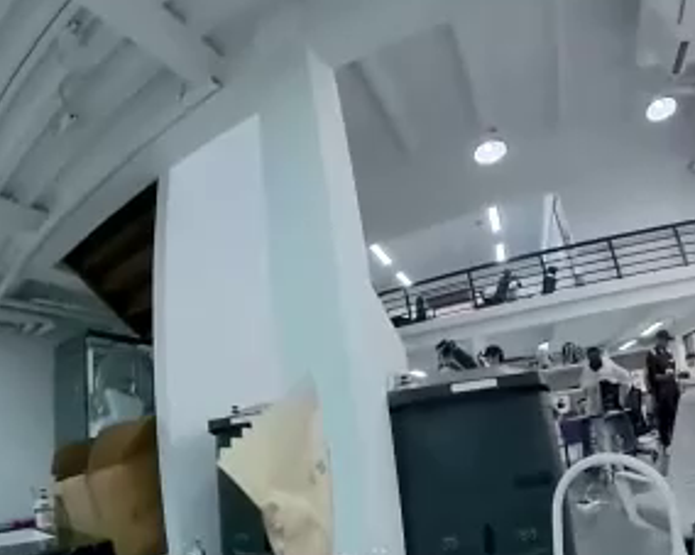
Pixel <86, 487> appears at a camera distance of 1.1 meters.
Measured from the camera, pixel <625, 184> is 5.5 meters away.
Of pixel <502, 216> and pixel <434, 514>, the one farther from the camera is pixel <502, 216>.
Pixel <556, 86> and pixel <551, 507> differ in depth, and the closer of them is pixel <551, 507>.
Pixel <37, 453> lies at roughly 2.6 meters from the camera.
